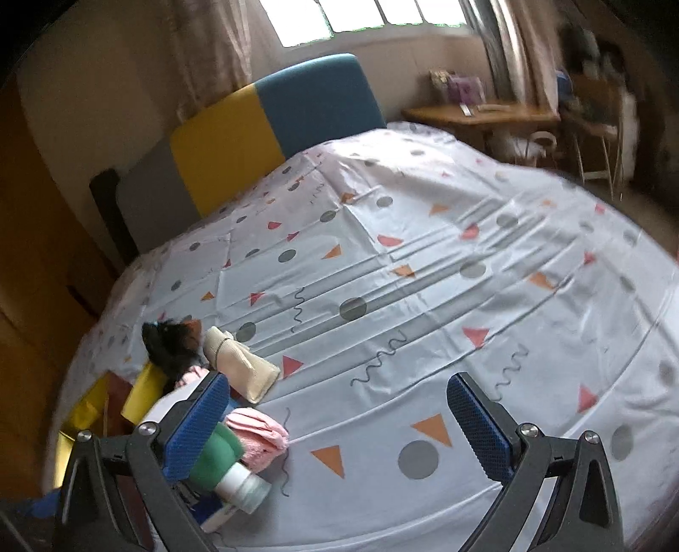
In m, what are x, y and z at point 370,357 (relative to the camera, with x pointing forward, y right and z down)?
(0.236, 0.031, 0.057)

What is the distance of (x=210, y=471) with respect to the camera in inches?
5.37

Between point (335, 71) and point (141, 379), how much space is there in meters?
0.986

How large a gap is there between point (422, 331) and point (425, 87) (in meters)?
1.280

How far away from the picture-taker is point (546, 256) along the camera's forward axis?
0.758ft

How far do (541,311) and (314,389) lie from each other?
235 mm

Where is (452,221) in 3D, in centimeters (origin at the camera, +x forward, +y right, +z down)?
(32.3, 15.8, -10.3)

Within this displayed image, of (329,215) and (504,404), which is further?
(329,215)

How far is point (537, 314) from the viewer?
0.198 m

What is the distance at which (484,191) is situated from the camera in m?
0.329

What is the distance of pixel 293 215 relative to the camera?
483mm

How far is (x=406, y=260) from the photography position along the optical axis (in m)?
0.304

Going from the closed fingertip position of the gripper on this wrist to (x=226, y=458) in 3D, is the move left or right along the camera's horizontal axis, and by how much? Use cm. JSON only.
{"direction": "left", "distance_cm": 8.1}

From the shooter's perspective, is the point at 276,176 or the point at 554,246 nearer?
the point at 554,246

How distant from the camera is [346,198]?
435 mm

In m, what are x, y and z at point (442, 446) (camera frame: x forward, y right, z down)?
(0.159, 0.078, 0.112)

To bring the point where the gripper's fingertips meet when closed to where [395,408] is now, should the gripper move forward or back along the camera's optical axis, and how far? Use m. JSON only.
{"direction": "forward", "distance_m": 0.065}

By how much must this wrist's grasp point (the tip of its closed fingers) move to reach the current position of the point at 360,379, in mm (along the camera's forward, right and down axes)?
(94, 19, 38)

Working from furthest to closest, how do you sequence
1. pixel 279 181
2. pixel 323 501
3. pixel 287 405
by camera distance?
pixel 279 181
pixel 287 405
pixel 323 501

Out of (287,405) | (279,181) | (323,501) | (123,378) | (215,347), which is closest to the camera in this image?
(323,501)

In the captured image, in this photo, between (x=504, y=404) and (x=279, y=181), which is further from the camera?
(x=279, y=181)

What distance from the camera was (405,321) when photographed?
249 mm

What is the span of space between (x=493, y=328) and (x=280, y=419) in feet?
0.703

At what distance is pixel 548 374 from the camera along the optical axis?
158 mm

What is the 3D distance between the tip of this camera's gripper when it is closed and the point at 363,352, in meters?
0.117

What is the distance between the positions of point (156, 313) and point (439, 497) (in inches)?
21.30

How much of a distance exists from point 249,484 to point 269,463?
0.031m
